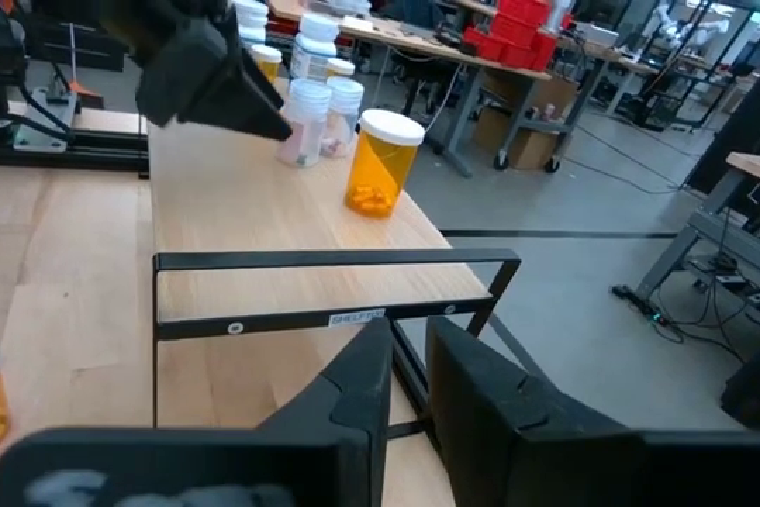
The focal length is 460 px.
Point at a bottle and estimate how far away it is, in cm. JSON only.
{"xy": [314, 41], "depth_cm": 46.7}
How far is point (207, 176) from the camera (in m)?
0.32
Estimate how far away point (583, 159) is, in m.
4.26
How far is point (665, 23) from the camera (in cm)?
484.2
